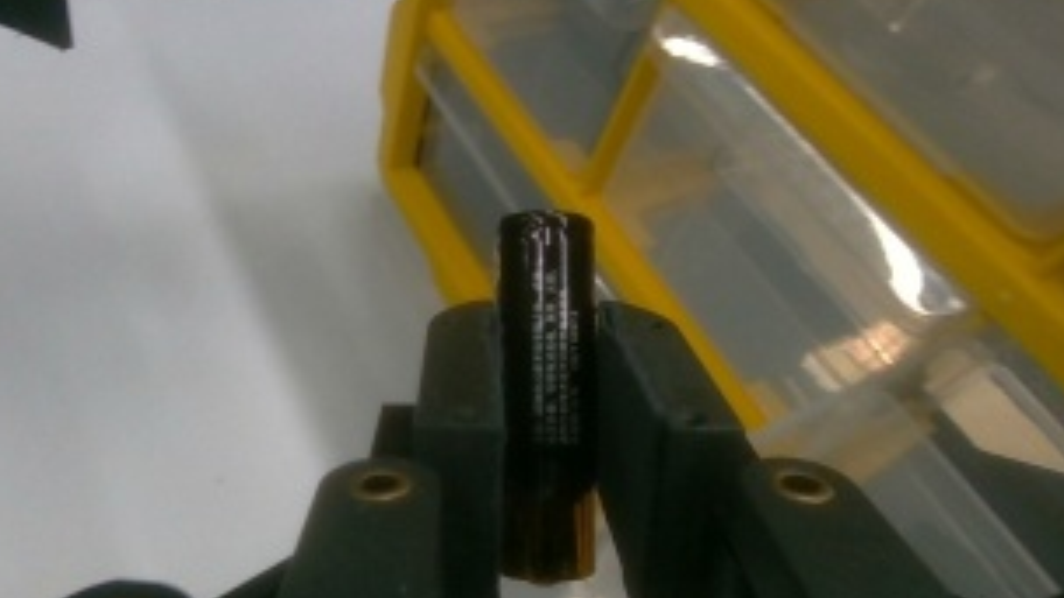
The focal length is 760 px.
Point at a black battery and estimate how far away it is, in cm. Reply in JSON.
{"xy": [544, 379], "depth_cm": 9.2}
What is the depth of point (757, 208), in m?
0.22
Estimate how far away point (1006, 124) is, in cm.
16.1
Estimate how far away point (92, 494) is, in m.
0.30
